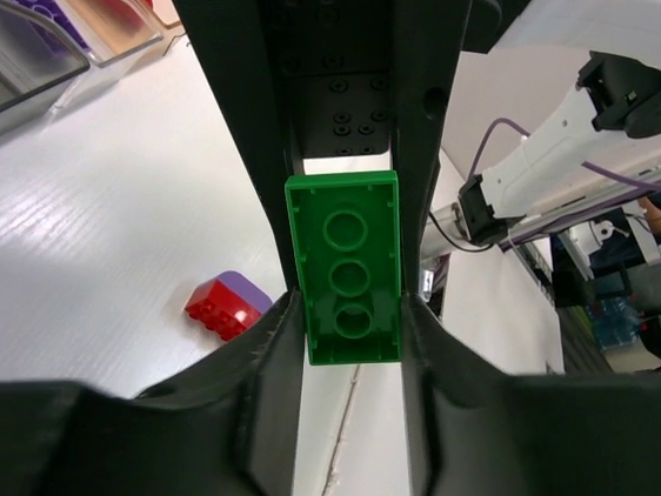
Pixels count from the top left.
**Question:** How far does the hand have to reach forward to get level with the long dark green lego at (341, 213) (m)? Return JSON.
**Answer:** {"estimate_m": 0.012}

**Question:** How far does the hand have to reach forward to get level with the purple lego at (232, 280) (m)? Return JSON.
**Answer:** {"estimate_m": 0.137}

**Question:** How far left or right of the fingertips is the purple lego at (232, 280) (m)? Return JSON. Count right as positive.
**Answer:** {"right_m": -0.106}

